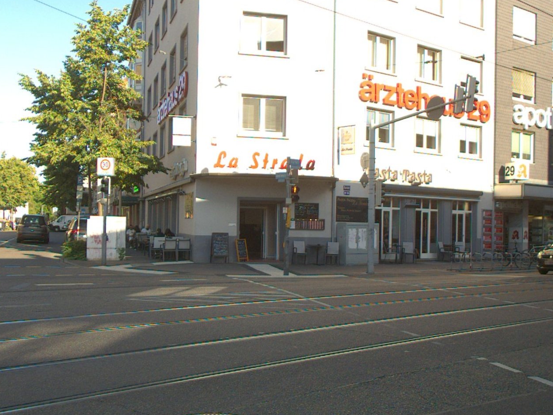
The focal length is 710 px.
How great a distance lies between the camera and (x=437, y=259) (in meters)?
33.2

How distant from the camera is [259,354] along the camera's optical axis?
811 centimetres

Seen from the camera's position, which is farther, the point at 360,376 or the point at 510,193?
the point at 510,193

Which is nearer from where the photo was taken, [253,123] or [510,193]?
[253,123]

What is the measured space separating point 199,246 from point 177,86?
28.2 feet

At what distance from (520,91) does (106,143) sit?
22.0 meters

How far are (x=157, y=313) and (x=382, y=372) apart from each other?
5317 mm

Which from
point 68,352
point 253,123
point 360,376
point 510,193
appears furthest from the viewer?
point 510,193

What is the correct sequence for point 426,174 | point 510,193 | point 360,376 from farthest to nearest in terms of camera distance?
point 510,193
point 426,174
point 360,376

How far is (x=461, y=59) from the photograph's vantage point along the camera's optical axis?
114 ft

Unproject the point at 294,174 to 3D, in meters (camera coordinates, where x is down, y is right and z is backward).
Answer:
(-1.03, 0.58, -22.82)

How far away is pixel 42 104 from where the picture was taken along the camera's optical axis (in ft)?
95.6

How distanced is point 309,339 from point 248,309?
126 inches

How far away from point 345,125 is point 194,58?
6.67 meters

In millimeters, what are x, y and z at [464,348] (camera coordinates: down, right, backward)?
(1676, 2353, -8977)

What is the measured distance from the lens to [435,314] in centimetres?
1246

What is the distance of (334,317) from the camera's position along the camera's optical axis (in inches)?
455

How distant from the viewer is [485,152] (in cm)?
3590

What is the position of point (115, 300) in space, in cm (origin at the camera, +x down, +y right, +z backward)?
(167, -303, -1321)

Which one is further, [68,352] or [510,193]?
[510,193]

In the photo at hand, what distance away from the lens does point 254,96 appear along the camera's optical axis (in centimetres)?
2796

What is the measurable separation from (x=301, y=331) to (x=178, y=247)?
1790 cm

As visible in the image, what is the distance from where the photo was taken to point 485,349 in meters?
9.01
